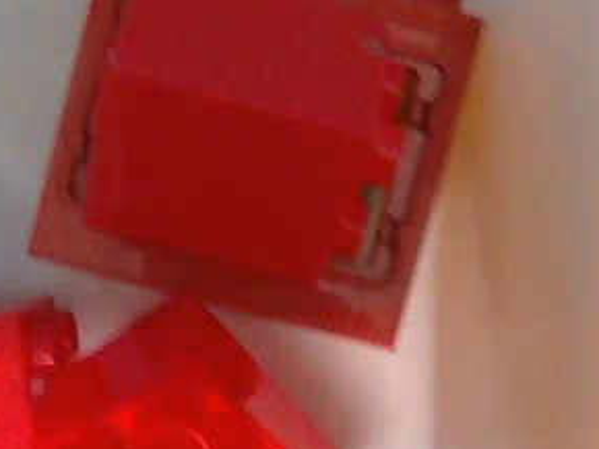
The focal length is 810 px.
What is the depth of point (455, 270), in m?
0.15
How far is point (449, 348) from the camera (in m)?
0.16
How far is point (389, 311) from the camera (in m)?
0.13
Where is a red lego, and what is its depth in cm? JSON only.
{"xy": [259, 118], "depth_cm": 11.1}
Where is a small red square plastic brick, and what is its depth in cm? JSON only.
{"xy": [166, 429], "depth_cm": 13.1}
